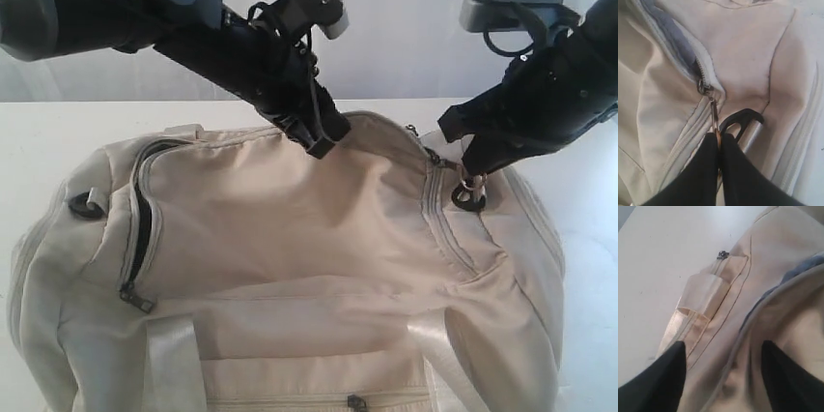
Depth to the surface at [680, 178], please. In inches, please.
3
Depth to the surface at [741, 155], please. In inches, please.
4
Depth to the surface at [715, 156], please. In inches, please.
4
